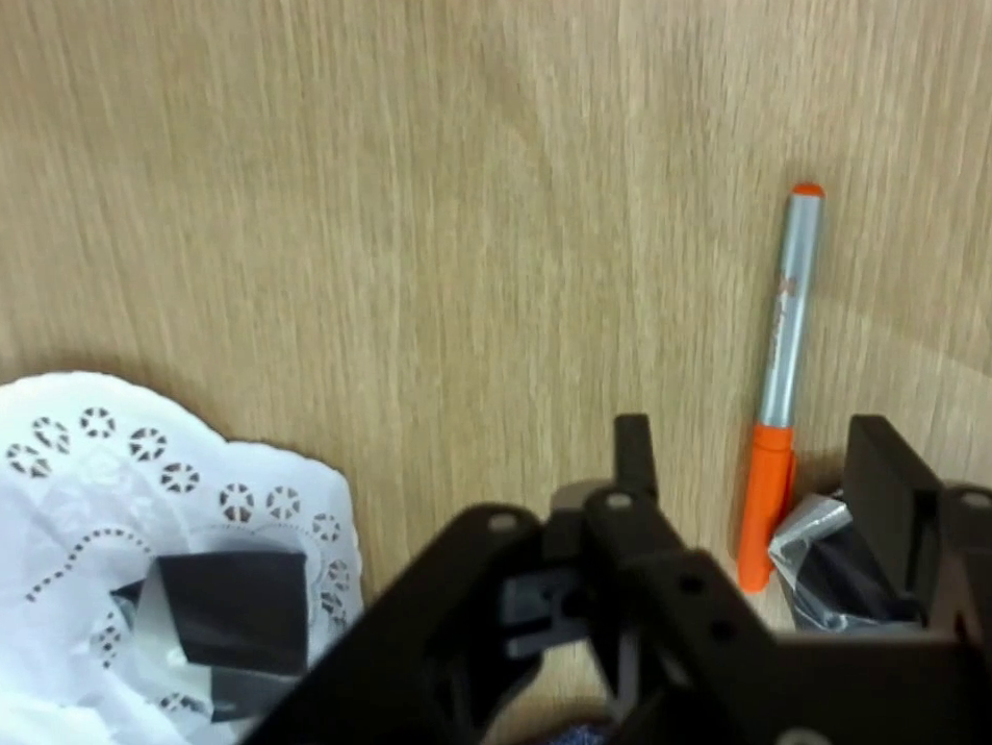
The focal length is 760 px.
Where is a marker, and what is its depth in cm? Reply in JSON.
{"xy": [771, 441], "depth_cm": 24.6}
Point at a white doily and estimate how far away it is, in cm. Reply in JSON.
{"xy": [91, 482], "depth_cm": 25.9}
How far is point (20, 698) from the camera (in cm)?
28.1
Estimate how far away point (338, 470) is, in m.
0.259
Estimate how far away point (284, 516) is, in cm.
26.3
